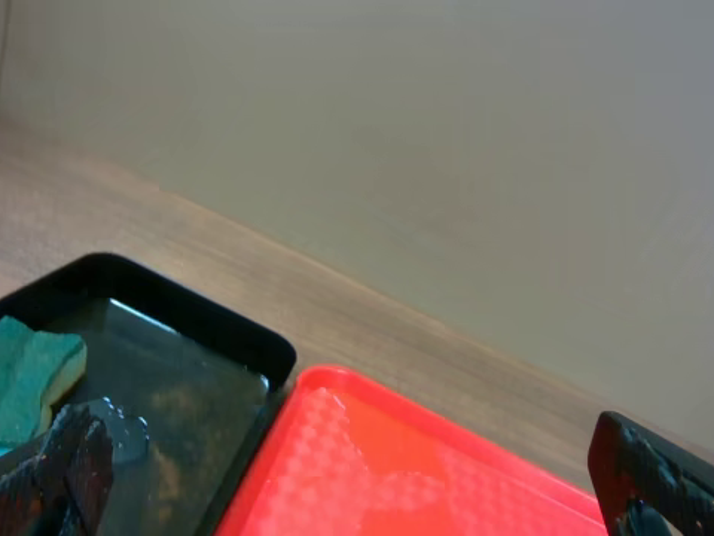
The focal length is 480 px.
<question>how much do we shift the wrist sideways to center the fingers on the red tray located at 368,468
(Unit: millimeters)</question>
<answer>Right: 14 millimeters.</answer>
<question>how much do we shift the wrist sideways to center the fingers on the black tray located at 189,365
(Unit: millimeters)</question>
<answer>Left: 127 millimeters.</answer>
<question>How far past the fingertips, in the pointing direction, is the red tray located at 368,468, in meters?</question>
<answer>0.195 meters.</answer>
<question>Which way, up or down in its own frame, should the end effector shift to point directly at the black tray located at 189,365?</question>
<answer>Down.</answer>
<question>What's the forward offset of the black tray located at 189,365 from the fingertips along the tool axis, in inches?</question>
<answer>9.3 inches.</answer>
